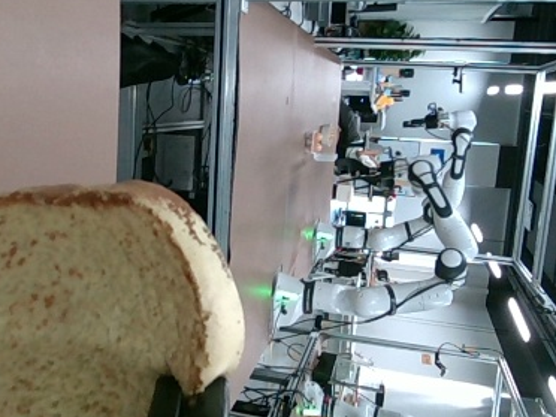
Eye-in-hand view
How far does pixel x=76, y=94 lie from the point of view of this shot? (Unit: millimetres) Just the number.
726

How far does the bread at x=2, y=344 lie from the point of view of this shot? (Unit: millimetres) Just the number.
154

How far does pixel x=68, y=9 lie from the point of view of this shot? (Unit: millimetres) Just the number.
684

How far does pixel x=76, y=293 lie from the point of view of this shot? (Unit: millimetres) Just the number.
152

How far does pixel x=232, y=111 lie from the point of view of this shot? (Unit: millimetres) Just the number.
1409

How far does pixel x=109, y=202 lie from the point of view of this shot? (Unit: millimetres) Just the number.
148

